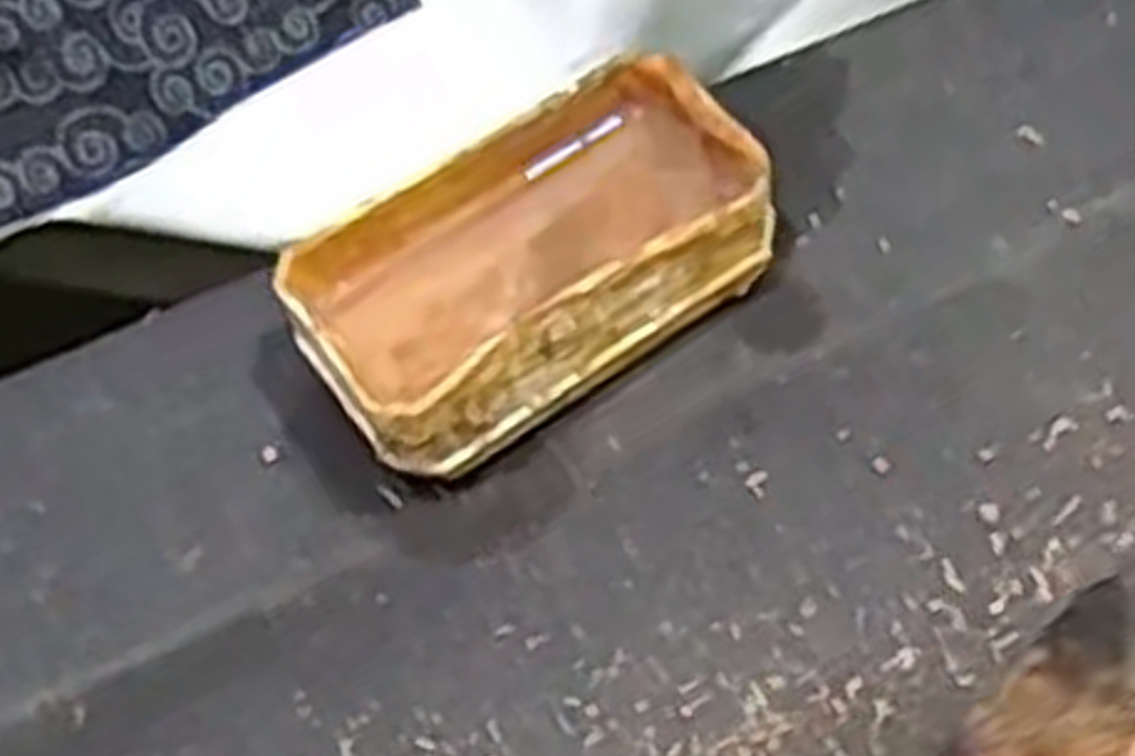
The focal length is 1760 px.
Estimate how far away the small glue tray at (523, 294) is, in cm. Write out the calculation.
Edges: (331, 393), (744, 124)
Physical size: about 13.4 cm
Size in the image = sqrt((744 - 331)^2 + (393 - 124)^2) = 493 px
Distance from the camera = focal length * physical size / size in the image = 1760 * 13.4 / 493 = 47.8 cm
